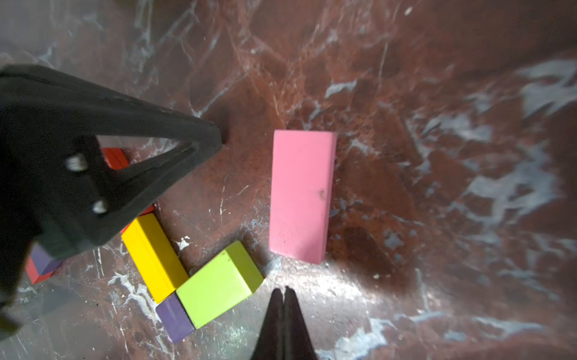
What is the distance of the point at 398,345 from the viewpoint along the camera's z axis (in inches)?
4.11

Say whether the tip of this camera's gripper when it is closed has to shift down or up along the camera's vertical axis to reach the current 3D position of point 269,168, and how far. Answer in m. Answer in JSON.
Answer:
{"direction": "up", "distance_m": 0.058}

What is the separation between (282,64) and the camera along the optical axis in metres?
0.109

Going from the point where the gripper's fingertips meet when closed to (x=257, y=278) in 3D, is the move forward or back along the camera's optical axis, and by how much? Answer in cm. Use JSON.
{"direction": "forward", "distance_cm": 3.3}

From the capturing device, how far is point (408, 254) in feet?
0.319

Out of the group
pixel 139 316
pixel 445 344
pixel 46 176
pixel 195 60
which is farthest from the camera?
pixel 139 316

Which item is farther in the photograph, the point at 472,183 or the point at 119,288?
the point at 119,288

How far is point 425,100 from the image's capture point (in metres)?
0.087

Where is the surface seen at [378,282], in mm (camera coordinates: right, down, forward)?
(50, 49, 104)

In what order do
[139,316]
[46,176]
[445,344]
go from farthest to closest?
[139,316] > [445,344] > [46,176]

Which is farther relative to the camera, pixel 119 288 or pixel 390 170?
pixel 119 288

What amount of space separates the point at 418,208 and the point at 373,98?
5.2 centimetres

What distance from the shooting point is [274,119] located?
0.377ft

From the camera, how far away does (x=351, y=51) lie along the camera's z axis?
0.314 ft

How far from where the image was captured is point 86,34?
6.74 inches

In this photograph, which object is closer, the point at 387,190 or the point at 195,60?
the point at 387,190

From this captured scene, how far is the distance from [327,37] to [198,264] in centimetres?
16.1

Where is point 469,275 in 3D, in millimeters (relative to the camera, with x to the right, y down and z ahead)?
(82, 39, 89)

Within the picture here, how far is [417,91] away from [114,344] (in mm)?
346

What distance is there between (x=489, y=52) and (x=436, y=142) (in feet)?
0.113

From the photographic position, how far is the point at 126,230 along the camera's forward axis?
0.526 feet

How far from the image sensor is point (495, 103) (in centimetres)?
7.9

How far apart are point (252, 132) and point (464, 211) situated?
0.110 meters

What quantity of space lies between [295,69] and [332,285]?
0.368ft

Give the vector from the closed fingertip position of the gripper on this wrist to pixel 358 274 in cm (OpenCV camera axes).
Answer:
(4.0, -0.4, 1.3)

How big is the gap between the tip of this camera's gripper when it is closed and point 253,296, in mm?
53

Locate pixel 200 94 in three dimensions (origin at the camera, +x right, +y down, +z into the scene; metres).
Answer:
(-0.053, -0.053, 0.133)
